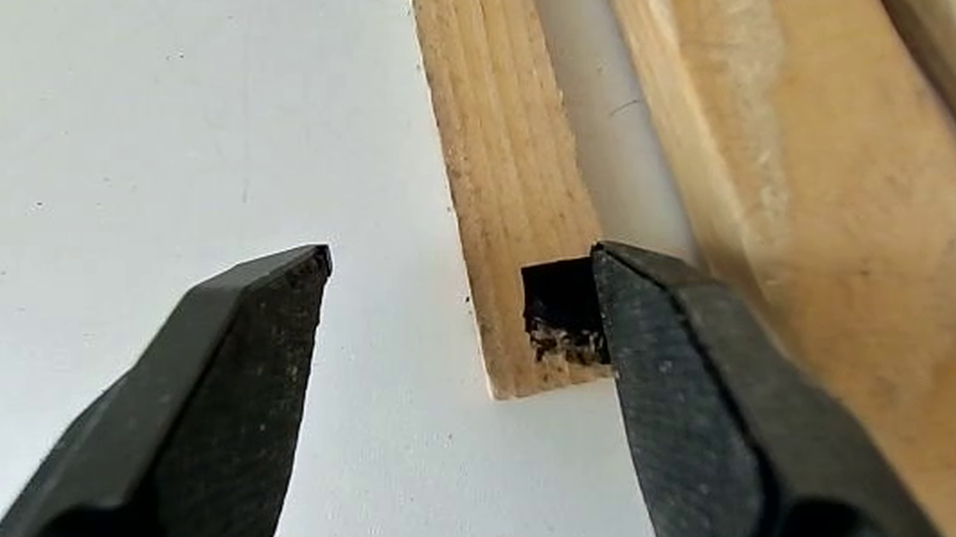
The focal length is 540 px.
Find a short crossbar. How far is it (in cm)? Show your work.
Position in the image: (482, 97)
Edges: (433, 105), (556, 79)
Apparent size = sqrt((556 - 433)^2 + (105 - 79)^2) = 126 px
Actual size: about 2.7 cm
Depth = focal length * actual size / apparent size = 540 * 2.7 / 126 = 11.6 cm
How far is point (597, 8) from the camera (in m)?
0.131
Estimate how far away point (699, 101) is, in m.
0.097
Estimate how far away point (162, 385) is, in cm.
5.9
